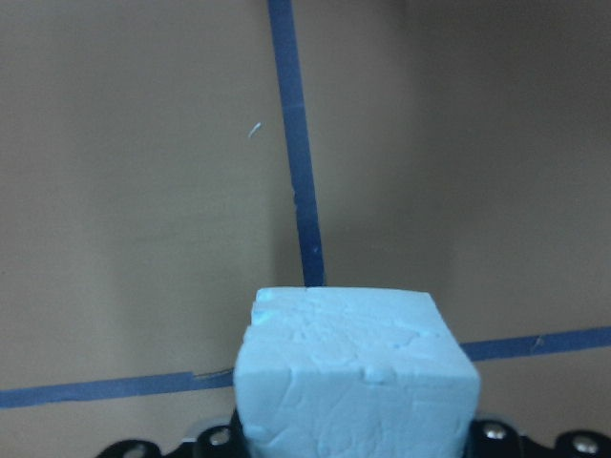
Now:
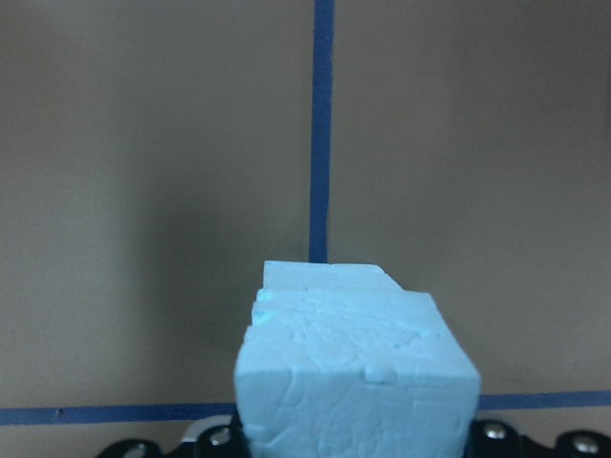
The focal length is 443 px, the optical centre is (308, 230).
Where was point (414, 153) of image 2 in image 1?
out of view
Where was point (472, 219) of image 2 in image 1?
out of view
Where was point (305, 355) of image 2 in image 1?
moved
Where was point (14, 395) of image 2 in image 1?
[487, 325]
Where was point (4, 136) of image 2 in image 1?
[487, 14]
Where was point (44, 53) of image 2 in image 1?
out of view
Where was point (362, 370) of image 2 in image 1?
moved
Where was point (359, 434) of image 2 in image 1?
moved
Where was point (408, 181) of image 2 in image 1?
out of view
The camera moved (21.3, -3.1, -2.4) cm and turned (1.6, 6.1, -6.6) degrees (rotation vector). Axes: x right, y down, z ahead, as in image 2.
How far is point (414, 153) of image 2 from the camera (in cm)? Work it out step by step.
Match in image 1: out of view, so can't triangulate
Depth by eye ≈ 23.1 cm
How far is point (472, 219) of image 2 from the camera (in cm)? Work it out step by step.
Match in image 1: out of view, so can't triangulate
Depth by eye ≈ 23.8 cm
